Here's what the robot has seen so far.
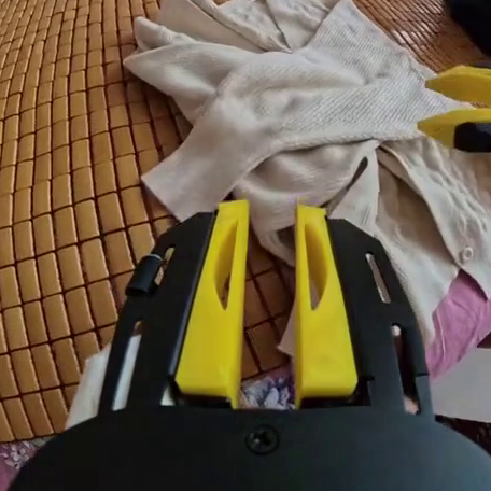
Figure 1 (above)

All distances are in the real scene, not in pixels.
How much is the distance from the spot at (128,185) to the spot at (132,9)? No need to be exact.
43 centimeters.
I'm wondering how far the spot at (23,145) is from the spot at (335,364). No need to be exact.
49 centimeters.
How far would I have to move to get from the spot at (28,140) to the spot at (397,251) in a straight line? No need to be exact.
54 centimeters.
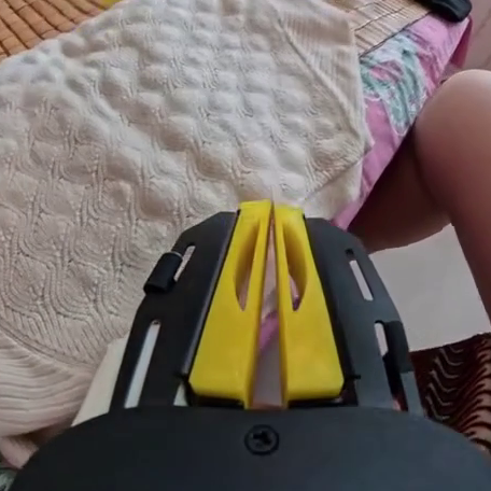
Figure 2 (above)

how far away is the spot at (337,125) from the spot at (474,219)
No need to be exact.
21 centimeters.
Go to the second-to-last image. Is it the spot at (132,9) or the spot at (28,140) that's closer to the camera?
The spot at (28,140).
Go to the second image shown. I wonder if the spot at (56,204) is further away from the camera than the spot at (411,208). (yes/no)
No.
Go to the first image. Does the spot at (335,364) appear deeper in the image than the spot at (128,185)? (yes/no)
No.
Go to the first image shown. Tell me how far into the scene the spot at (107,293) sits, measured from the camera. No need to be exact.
32 centimeters.
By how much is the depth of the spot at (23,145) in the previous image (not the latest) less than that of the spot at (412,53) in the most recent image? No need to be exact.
7 centimeters.
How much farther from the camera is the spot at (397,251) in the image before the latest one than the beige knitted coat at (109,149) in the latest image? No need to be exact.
10 centimeters.
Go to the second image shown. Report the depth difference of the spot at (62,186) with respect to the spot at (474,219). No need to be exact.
-9 centimeters.
